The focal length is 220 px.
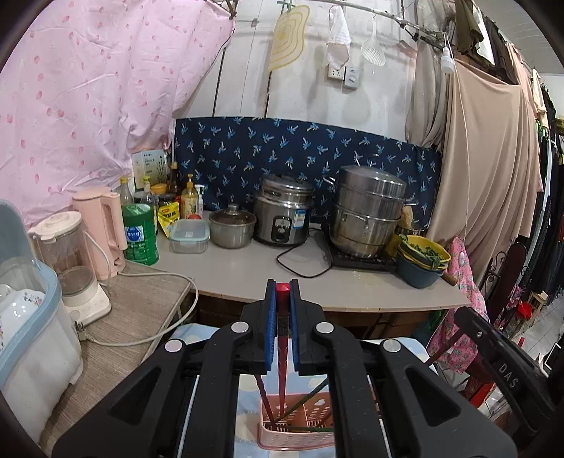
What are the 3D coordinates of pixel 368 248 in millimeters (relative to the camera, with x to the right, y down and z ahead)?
(320, 75, 769)

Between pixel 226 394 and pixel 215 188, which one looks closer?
pixel 226 394

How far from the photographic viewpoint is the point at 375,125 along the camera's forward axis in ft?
3.386

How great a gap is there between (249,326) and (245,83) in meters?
1.211

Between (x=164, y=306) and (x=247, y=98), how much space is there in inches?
40.92

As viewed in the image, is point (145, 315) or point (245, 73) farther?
point (245, 73)

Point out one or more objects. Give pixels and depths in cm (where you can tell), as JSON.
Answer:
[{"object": "pink kettle", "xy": [102, 225], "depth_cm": 41.9}, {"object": "pink utensil basket", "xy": [293, 435]}, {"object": "counter", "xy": [319, 281], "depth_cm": 69.9}, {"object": "rice cooker", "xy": [284, 214], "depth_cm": 81.5}, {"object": "blender", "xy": [70, 260]}, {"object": "red chopstick", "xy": [281, 367]}]

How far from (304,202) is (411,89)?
1012 millimetres

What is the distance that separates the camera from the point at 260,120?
36.91 inches

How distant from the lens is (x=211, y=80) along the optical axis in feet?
3.095

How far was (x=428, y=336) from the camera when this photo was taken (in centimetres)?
77.9

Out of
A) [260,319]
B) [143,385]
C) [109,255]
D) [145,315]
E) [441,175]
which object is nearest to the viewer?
[143,385]

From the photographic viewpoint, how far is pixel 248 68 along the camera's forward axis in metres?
0.924

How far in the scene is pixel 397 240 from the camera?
32.99 inches

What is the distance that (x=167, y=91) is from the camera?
2.314 feet

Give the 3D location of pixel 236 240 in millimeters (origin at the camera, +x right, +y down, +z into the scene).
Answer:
(-175, 45, 805)

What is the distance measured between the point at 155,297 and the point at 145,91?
2.565 ft

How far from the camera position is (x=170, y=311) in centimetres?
43.0
